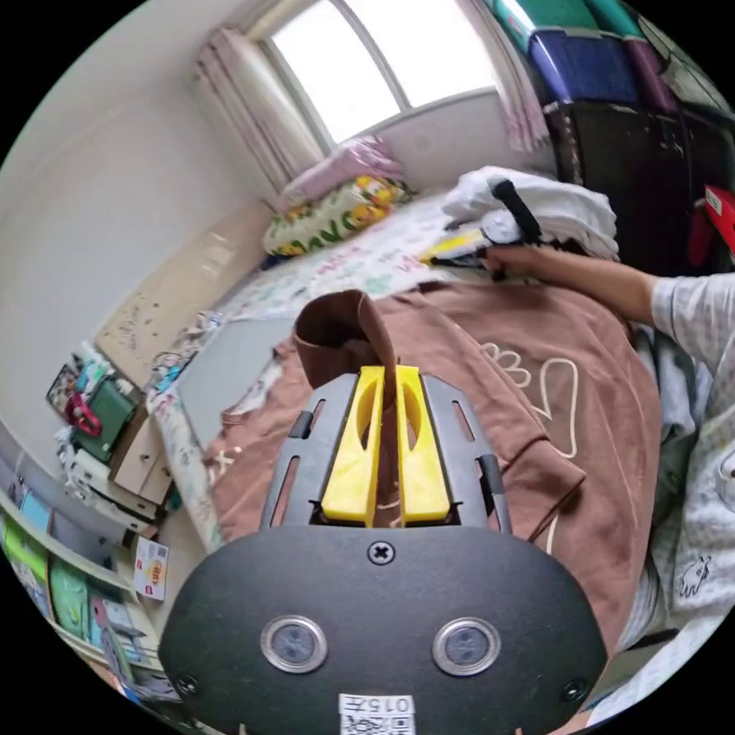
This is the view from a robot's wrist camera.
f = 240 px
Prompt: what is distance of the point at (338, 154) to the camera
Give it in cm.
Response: The depth is 121.8 centimeters.

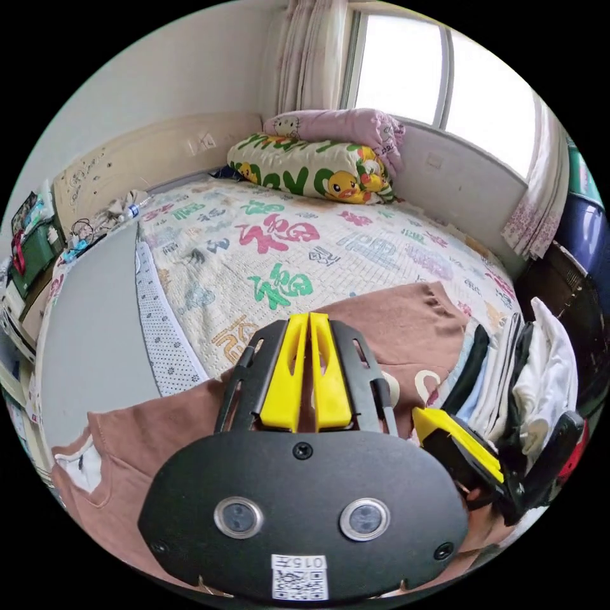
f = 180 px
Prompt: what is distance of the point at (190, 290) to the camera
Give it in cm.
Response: The depth is 33.3 centimeters.

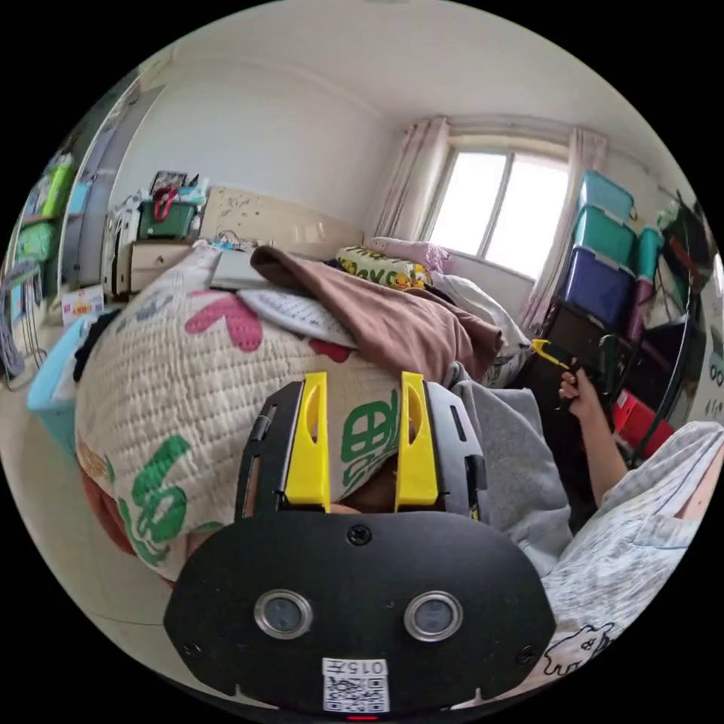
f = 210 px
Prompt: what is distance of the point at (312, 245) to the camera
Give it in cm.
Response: The depth is 246.6 centimeters.

